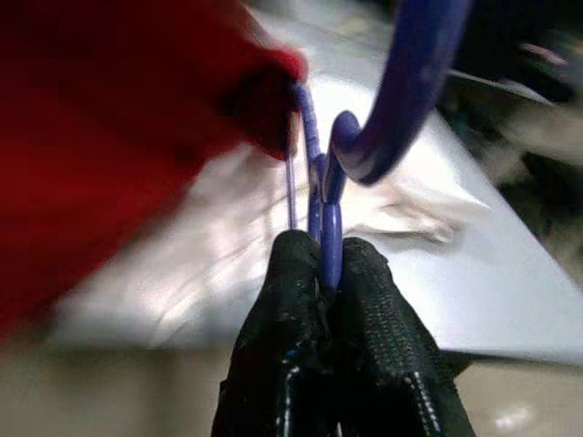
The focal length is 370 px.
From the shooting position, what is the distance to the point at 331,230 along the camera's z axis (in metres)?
0.08

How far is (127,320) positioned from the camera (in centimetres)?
18.8

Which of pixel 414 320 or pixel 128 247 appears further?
pixel 128 247

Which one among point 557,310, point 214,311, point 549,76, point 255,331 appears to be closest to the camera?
point 255,331

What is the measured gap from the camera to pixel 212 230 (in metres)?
0.23

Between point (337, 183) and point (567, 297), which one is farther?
point (567, 297)

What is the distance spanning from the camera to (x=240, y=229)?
0.24 meters

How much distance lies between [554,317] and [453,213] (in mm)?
114

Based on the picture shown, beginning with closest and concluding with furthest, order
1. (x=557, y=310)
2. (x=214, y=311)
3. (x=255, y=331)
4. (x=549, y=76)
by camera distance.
(x=255, y=331) < (x=214, y=311) < (x=557, y=310) < (x=549, y=76)

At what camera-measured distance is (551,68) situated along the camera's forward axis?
89.5 cm

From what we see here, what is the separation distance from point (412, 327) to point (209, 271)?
17.3cm

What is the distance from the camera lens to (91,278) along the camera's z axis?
0.642ft

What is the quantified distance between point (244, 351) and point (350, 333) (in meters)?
0.02

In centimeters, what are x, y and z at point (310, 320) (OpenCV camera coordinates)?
(0.3, 1.8, 6.3)

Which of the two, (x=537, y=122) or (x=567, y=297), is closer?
(x=567, y=297)

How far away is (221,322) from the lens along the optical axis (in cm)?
20.2

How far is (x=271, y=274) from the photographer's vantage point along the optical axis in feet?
0.25

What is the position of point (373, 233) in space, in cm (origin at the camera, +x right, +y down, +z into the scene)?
(6.6, 1.5, 30.0)

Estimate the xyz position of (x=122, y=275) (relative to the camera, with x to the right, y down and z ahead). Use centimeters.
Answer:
(-9.3, 3.3, 20.0)

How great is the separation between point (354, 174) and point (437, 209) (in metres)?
0.27

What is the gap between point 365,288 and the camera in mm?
69

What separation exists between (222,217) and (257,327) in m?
0.19

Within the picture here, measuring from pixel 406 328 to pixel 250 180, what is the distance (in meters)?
0.22
